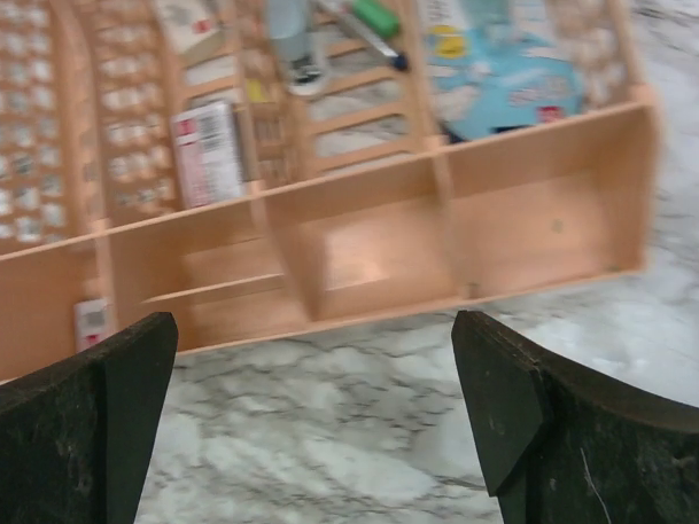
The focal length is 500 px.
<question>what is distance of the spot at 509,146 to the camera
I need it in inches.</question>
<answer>In camera coordinates, the spot at 509,146 has a depth of 8.3 inches.</answer>
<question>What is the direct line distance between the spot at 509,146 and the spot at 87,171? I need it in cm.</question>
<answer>Going straight from the spot at 509,146 to the spot at 87,171 covers 27.1 centimetres.</answer>
